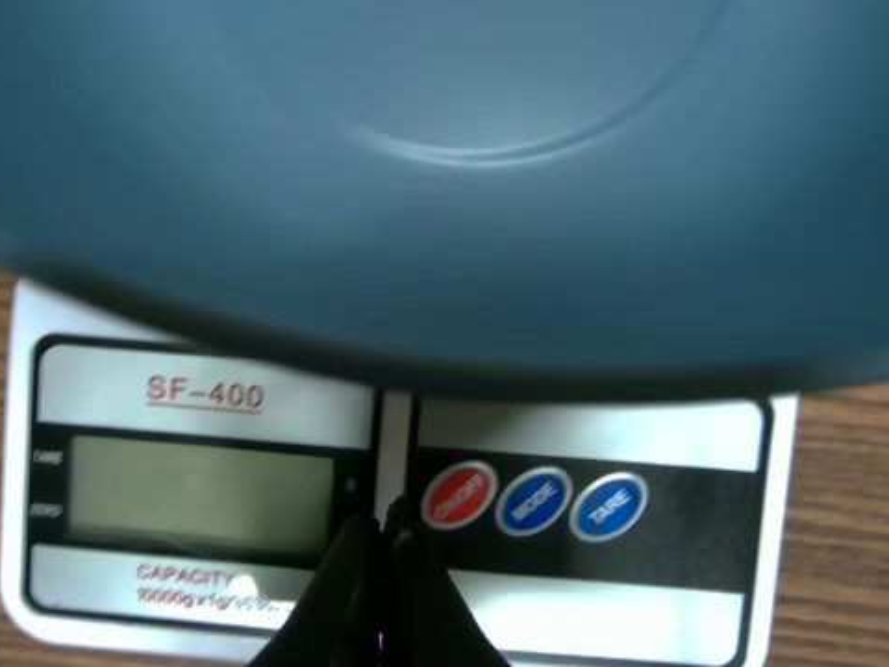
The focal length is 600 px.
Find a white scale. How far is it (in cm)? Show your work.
Pixel: (193, 464)
Endpoints: (4, 458), (779, 555)
Size in the image = √((779 − 4)² + (555 − 458)²) = 781 px
True size ≈ 15.1 cm
Distance from the camera = focal length × true size / size in the image = 600 × 15.1 / 781 = 11.6 cm
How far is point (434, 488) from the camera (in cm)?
11.4
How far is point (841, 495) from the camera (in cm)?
13.1
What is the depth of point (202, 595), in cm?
11.6
